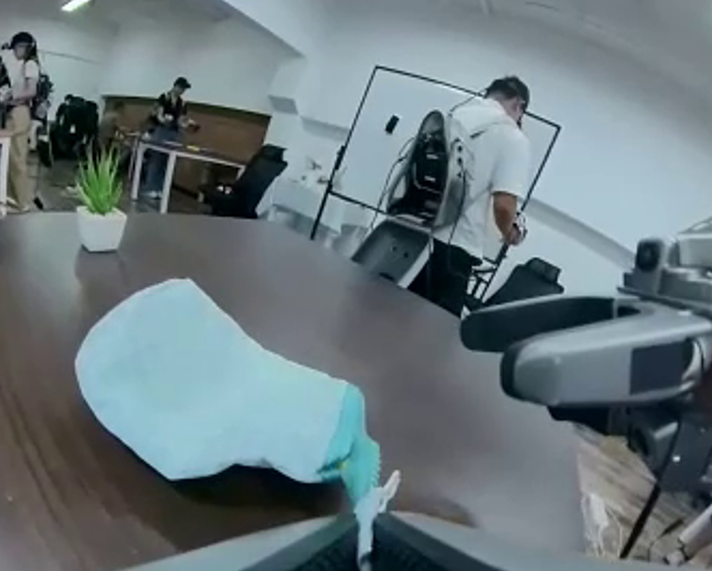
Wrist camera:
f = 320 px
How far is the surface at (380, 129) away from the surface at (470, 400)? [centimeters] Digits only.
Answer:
194.9
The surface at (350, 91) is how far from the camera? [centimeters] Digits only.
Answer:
302.5
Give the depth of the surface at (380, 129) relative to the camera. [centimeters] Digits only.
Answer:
195.3
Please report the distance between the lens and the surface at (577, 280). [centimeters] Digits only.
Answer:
238.3
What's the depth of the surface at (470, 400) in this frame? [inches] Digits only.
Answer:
13.1
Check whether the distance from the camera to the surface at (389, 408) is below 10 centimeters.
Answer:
no
